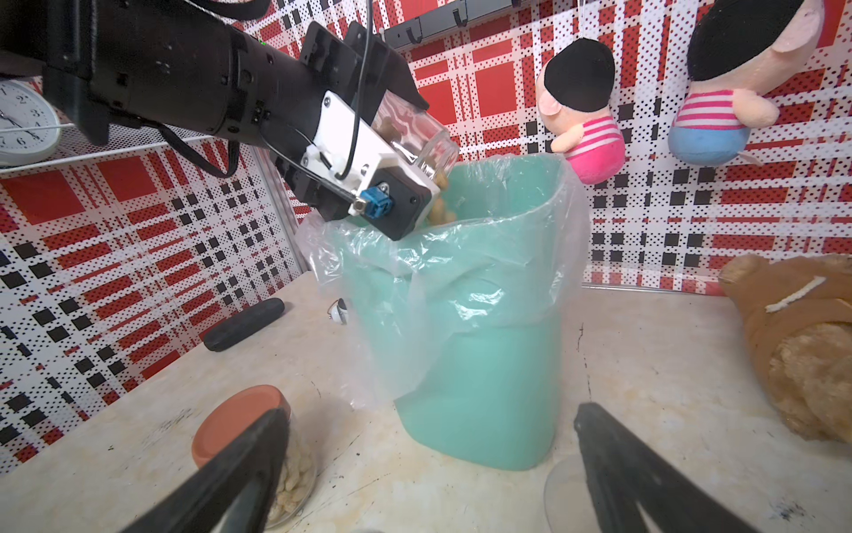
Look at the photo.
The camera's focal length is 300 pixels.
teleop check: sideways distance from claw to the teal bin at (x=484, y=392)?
4.6 cm right
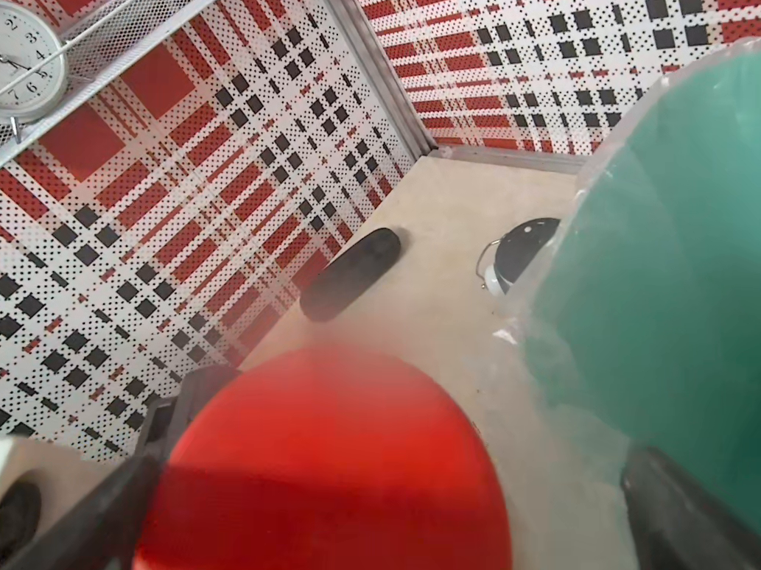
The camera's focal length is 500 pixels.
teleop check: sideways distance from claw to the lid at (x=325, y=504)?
1.1 cm left
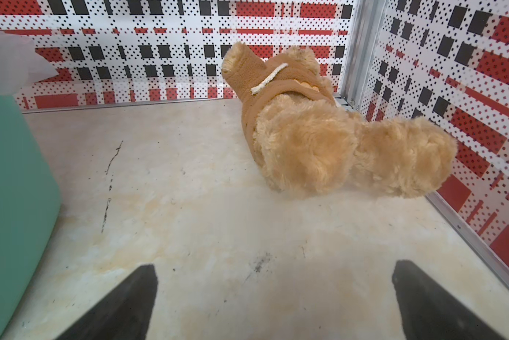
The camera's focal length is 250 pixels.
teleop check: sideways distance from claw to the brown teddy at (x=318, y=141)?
2.9 cm right
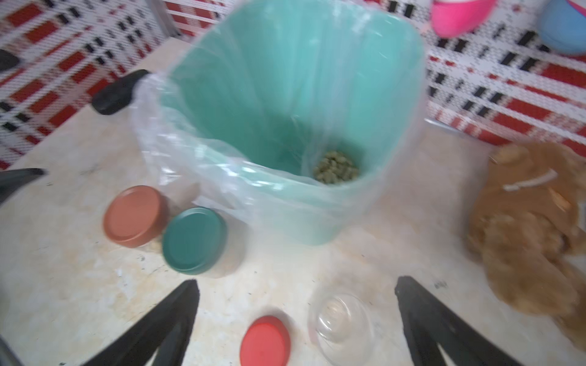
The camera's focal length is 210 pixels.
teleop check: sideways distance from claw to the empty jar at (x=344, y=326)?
7.4 cm right
